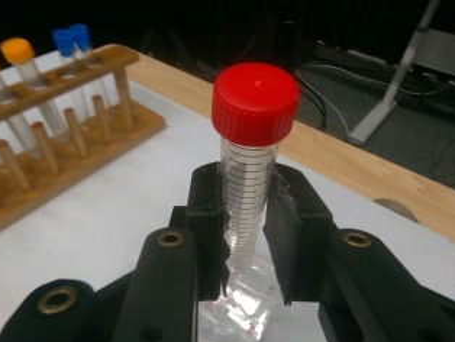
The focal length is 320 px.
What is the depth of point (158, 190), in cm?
31.5
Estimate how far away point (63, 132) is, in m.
0.33
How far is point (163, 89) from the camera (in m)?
0.49
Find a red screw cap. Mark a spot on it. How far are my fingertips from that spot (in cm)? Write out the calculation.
Where the fingertips would meet: at (238, 191), depth ≈ 11.2 cm
Red screw cap: at (255, 94), depth ≈ 6.0 cm
Ahead = object depth − fingertip depth = 6.0 − 11.2 = -5.2 cm
Right of the fingertips ≈ -0.1 cm
Down from the fingertips ≈ -2.2 cm
Straight-line distance = √(ahead² + right² + down²) = √((-5.2)² + (-0.1)² + (-2.2)²) = 5.6 cm
